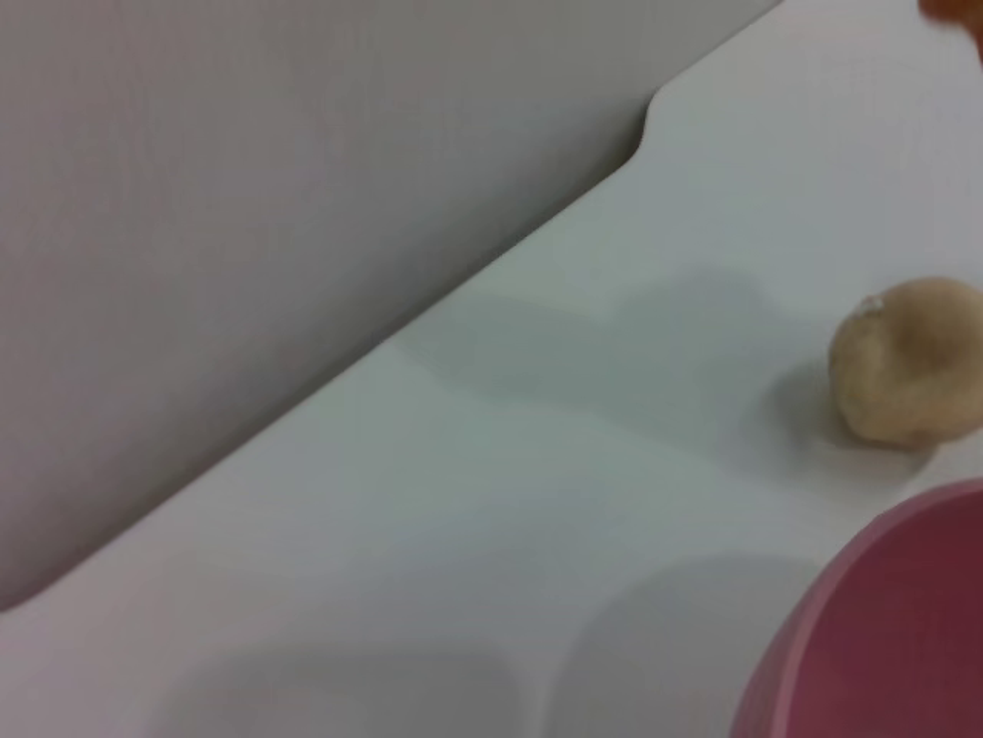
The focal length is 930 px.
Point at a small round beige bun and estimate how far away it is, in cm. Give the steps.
Location: (906, 357)
Edge pixels: (906, 283), (906, 448)
Span in the image = 448 - 283 = 165 px
Actual span: about 5.5 cm
Distance from the camera = focal length * actual span / span in the image = 930 * 5.5 / 165 = 31.0 cm
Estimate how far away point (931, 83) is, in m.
0.457
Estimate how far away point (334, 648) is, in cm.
29.0
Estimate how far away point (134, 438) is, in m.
0.333
